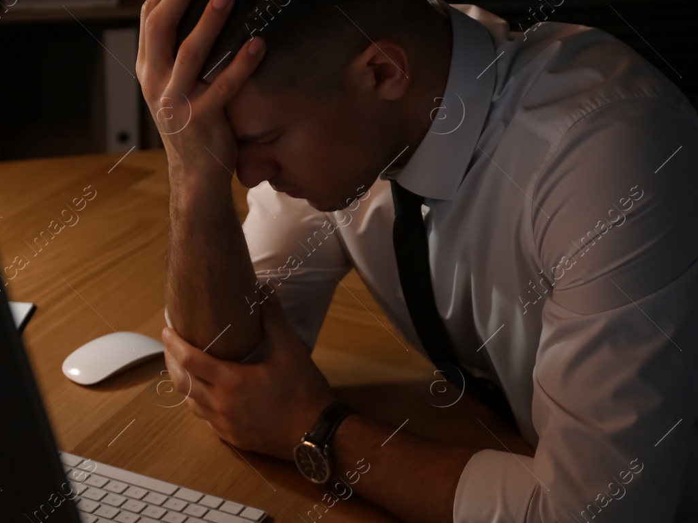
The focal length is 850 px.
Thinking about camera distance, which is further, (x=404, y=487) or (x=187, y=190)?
(x=187, y=190)

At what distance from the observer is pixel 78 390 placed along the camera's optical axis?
1072mm

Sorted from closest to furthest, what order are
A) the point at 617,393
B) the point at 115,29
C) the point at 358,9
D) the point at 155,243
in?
the point at 617,393, the point at 358,9, the point at 155,243, the point at 115,29

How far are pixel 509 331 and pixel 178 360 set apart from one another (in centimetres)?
44

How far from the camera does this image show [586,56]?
111 cm

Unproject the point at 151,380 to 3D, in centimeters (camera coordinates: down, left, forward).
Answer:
(16, 26, 111)

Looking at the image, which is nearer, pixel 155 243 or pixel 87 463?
pixel 87 463

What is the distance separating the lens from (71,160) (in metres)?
1.73

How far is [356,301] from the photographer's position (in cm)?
137

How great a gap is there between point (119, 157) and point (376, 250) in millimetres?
725

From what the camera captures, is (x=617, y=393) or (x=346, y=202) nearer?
(x=617, y=393)

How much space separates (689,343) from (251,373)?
1.60 feet

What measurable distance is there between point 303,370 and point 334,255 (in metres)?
0.32

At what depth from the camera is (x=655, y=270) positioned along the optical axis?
0.90 meters

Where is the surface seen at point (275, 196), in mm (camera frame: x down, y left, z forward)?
(-103, 117, 1339)

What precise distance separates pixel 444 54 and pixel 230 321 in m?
0.45

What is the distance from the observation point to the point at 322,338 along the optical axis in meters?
1.26

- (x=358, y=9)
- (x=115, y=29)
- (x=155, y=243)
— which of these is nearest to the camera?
(x=358, y=9)

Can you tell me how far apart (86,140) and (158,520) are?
1.91 metres

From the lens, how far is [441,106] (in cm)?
112

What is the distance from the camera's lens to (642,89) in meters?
1.02

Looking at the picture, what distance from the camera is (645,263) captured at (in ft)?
2.95

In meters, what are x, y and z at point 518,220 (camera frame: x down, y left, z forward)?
(-0.05, -0.21, 1.06)
